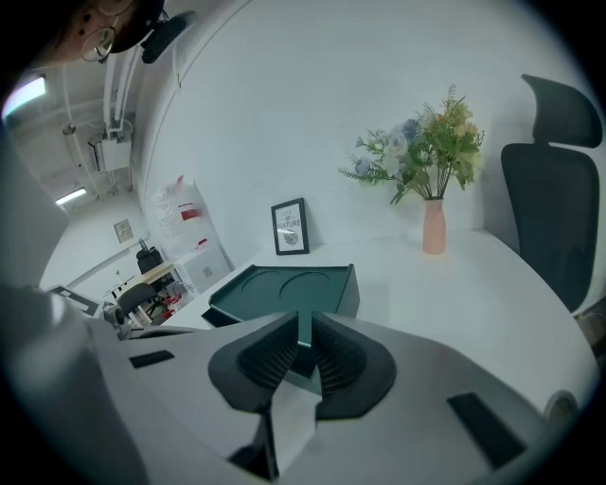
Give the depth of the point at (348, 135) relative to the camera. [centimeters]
approximately 36 cm

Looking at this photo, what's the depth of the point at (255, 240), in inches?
approximately 29 in

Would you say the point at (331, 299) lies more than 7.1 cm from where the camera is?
yes

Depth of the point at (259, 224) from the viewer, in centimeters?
approximately 66 cm

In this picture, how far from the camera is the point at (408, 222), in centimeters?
approximately 38 cm

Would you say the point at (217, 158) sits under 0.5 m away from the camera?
no

